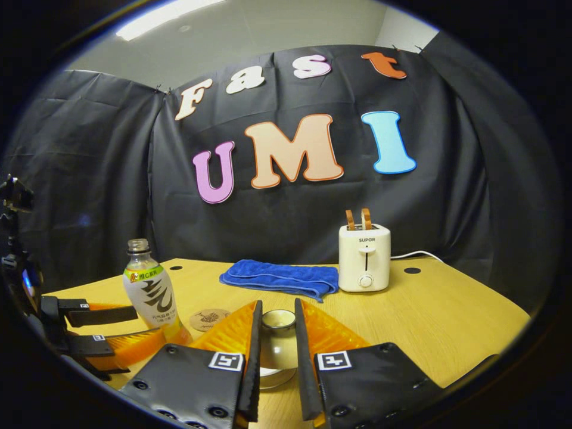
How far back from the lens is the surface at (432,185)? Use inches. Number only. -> 21.1
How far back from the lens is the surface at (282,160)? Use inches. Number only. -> 31.0
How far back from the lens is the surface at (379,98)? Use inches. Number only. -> 25.5
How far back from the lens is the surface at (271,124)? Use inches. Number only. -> 31.5
